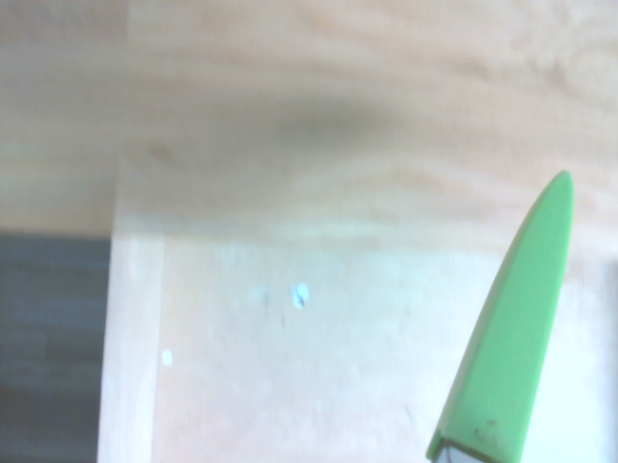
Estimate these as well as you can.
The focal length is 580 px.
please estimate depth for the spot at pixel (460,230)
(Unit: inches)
11.7

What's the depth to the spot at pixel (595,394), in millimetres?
482

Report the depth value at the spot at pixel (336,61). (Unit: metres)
0.298

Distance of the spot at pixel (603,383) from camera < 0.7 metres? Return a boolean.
true

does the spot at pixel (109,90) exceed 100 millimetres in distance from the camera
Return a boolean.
true

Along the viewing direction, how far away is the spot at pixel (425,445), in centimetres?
48.4

